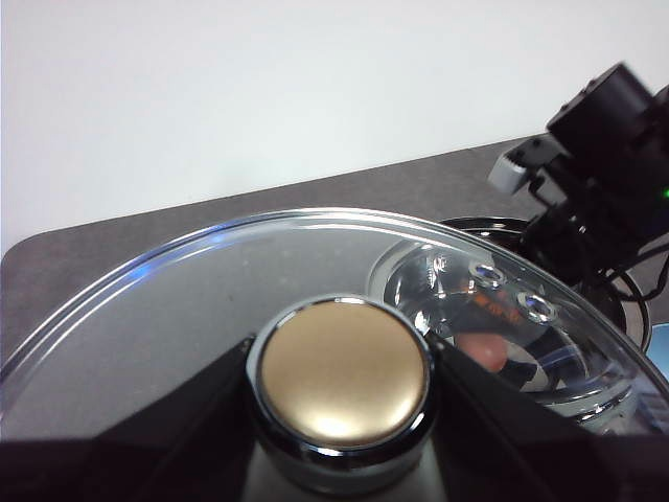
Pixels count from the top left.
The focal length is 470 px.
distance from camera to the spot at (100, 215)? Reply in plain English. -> Roughly 861 mm.
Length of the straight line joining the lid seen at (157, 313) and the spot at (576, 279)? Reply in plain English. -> approx 327 mm
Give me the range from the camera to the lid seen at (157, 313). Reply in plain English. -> About 178 mm.
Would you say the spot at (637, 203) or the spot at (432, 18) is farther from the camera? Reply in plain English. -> The spot at (432, 18) is the farther one.
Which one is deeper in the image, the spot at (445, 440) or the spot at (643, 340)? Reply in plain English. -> I'd go with the spot at (643, 340).
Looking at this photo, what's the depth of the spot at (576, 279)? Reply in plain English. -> 381 mm.
